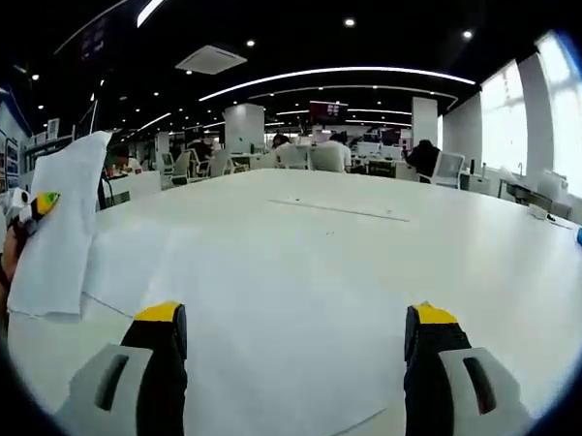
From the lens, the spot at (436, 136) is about 4062 millimetres away.
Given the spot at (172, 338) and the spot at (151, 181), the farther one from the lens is the spot at (151, 181).
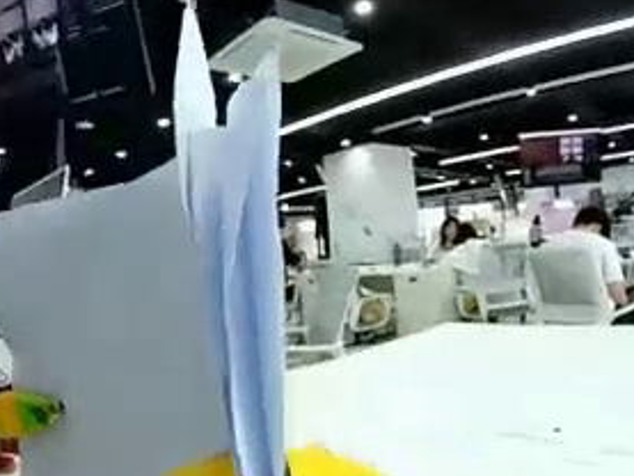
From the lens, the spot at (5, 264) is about 249 millimetres away.
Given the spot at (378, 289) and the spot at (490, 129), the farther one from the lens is the spot at (490, 129).
